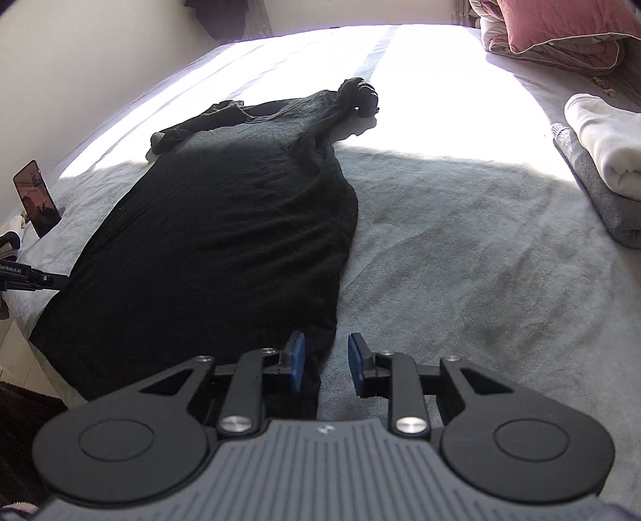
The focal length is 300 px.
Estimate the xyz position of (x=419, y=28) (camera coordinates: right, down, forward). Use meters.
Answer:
(0.410, -1.027, 0.931)

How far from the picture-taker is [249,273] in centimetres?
22.9

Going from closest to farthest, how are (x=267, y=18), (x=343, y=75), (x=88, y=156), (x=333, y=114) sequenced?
1. (x=333, y=114)
2. (x=343, y=75)
3. (x=88, y=156)
4. (x=267, y=18)

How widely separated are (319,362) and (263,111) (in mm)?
418

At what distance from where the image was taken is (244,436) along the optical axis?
0.054 meters

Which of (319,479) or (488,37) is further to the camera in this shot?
(488,37)

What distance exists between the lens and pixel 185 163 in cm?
39.2

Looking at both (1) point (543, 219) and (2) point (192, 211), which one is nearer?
(1) point (543, 219)

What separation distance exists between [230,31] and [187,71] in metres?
1.092

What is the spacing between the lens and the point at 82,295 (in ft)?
0.851

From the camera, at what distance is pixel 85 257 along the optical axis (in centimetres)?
30.6

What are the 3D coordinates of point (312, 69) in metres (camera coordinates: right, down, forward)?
(-0.029, -0.483, 0.615)

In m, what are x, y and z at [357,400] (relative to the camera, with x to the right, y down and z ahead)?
(0.019, 0.076, 0.157)

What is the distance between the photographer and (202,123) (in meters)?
0.464

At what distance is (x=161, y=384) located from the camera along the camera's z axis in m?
0.071

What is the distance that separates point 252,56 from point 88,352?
3.867ft

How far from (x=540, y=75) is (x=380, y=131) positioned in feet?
1.673

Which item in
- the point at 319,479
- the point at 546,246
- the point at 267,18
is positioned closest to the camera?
the point at 319,479

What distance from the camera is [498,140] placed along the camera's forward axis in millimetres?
297

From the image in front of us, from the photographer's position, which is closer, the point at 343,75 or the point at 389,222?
the point at 389,222

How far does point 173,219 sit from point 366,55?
2.219ft

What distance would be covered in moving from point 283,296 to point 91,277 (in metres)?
0.257

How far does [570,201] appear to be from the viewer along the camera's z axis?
0.711 feet
